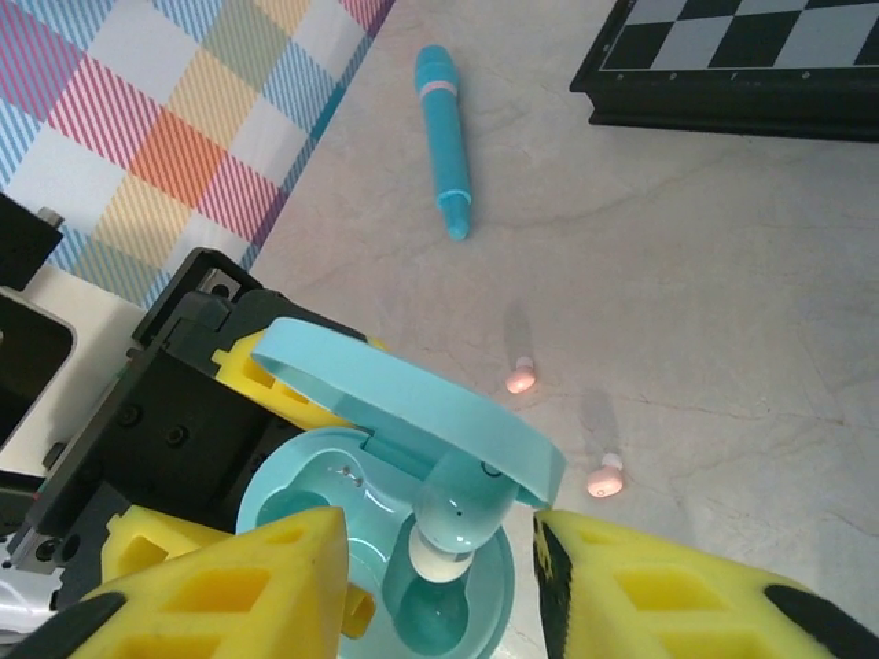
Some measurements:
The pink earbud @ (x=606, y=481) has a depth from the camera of 318 mm.
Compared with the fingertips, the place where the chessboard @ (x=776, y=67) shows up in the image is higher.
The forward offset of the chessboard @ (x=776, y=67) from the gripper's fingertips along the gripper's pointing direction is 286 mm.
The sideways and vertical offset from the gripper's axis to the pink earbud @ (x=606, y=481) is 100 mm right and 147 mm down.
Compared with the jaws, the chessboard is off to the right.
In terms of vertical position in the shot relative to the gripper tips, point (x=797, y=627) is further down.
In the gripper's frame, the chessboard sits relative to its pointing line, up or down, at 73 mm up.
